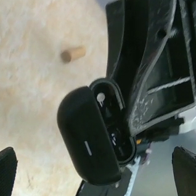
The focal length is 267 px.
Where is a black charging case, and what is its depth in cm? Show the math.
Location: (91, 135)
Edge pixels: (80, 87), (116, 181)
Span in the image = √((116 − 80)² + (181 − 87)²) = 101 px
True span ≈ 6.3 cm
Depth = focal length × true span / span in the image = 267 × 6.3 / 101 = 16.7 cm
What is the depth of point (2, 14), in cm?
46.6
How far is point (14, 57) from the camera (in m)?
0.463
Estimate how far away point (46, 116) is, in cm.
48.2
